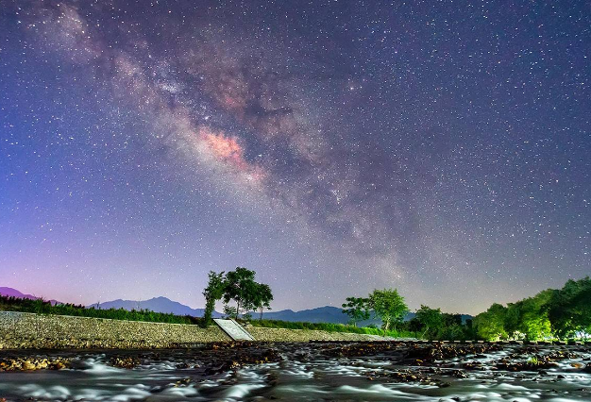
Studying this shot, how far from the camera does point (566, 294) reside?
183 ft

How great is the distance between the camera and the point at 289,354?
27.1 meters

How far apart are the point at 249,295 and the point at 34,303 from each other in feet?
152

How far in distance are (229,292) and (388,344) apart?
4550cm

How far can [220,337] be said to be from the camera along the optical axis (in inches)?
1881

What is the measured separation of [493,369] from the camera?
15.2 metres

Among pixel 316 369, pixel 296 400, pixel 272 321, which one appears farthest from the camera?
pixel 272 321

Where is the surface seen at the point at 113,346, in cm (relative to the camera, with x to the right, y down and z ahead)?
(-1570, 1265, 3173)

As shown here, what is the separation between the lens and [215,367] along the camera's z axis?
55.3 ft

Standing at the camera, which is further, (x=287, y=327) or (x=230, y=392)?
(x=287, y=327)

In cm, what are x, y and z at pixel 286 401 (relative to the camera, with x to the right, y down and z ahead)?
(-22, 472, 867)

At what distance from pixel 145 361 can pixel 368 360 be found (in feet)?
40.1

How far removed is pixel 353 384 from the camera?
1159cm

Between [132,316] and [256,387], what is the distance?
1379 inches

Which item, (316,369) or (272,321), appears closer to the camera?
(316,369)

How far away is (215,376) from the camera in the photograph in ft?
43.7

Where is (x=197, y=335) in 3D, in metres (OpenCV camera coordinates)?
(-12.03, 16.61, 45.27)

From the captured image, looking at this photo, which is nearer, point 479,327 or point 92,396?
point 92,396

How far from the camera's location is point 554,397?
888cm

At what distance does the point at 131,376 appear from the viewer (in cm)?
1394

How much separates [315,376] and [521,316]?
70.0 metres

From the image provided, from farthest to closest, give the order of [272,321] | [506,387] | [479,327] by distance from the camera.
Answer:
[479,327]
[272,321]
[506,387]

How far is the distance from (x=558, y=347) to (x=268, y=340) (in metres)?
35.8
